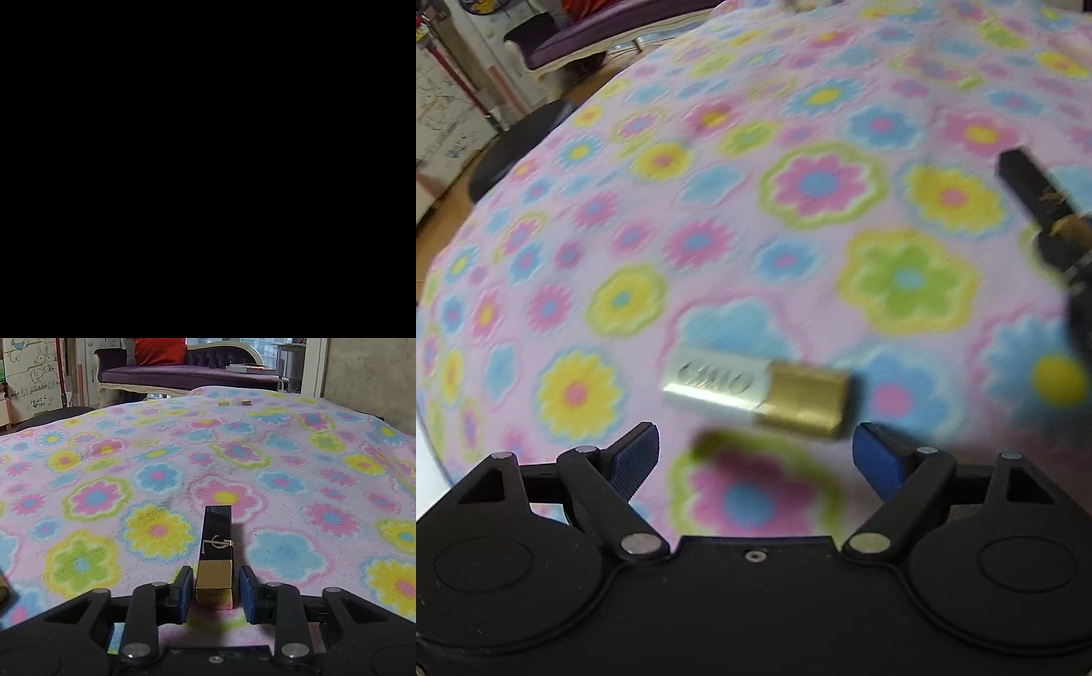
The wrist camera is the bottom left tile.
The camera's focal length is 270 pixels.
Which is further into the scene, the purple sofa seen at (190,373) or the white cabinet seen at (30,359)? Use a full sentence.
From the camera's viewpoint, the farther of the purple sofa seen at (190,373) and the white cabinet seen at (30,359) is the white cabinet.
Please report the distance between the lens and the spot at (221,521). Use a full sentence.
The camera is separated from the spot at (221,521) by 18.6 cm.
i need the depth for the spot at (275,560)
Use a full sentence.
In camera coordinates, the spot at (275,560) has a depth of 17.4 cm.
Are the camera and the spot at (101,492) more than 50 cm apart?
no
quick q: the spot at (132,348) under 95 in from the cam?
yes
